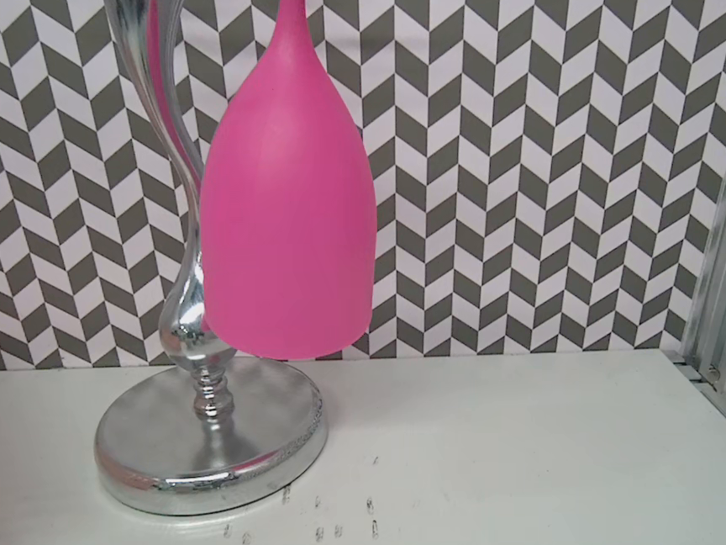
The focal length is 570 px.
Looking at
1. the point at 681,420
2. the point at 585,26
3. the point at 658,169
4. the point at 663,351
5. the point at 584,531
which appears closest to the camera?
the point at 584,531

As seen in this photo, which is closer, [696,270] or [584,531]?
[584,531]

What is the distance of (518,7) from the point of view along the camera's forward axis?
433 mm

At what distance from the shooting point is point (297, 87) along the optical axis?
231 millimetres

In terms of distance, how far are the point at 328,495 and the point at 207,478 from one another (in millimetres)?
71

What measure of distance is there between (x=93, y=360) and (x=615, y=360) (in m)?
0.451

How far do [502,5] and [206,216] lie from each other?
11.26 inches

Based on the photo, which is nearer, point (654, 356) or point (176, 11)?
point (176, 11)

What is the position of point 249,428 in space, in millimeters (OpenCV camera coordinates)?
(-70, 94, 347)

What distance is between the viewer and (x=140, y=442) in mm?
335

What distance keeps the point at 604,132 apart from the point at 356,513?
1.117ft

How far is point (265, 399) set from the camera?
0.379 metres

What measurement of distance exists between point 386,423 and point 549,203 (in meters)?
0.223

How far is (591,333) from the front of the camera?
0.516m

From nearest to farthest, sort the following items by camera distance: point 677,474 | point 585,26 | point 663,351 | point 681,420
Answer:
point 677,474
point 681,420
point 585,26
point 663,351

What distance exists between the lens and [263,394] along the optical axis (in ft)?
1.262

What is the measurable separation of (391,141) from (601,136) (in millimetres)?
168

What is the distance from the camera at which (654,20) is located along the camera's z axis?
0.444 metres

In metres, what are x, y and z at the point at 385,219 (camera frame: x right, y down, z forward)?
(0.020, -0.036, 0.468)

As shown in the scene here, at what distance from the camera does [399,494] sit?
12.67 inches

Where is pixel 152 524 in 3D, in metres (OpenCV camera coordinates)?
(-0.117, 0.133, 0.300)

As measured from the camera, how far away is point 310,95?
232 millimetres

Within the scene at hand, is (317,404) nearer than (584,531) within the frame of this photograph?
No
